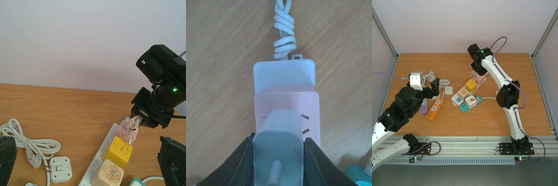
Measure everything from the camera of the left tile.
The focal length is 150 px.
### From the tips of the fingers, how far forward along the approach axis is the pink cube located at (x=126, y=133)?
Roughly 0.29 meters

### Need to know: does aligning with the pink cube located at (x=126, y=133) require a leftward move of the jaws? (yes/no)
No

